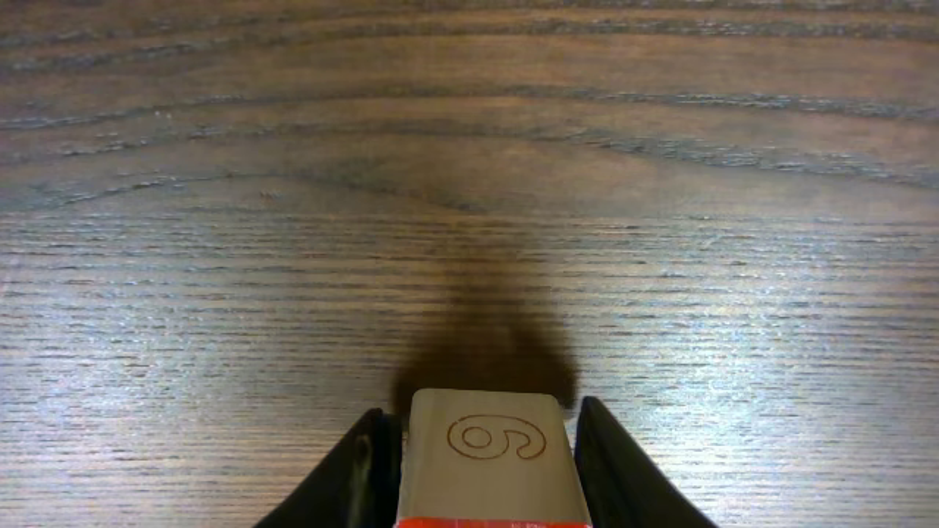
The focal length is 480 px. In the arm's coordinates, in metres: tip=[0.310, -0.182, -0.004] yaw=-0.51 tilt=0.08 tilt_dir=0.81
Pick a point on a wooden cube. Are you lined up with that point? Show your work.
Wooden cube: pixel (487, 449)
Where the gripper would land: (465, 413)
Gap right in the image ≈ 0.004 m
Gap up in the image ≈ 0.007 m (as if seen from straight overhead; perspective puts the point's pixel below the landing spot)
Image right, in the arm's axes = (cos(yaw), sin(yaw)) = (cos(-0.51), sin(-0.51)) = (0.873, -0.488)
Image up, in the arm's axes = (-sin(yaw), cos(yaw)) = (0.488, 0.873)
Move = gap right * image right + gap up * image up = 0.004 * (0.873, -0.488) + 0.007 * (0.488, 0.873) = (0.007, 0.004) m
Goal = tip + move = (0.310, -0.182) + (0.007, 0.004) = (0.317, -0.178) m
Length of the move = sqrt(0.007^2 + 0.004^2) = 0.008 m
Lined up (within 0.02 m)? 0.008 < 0.02, so yes
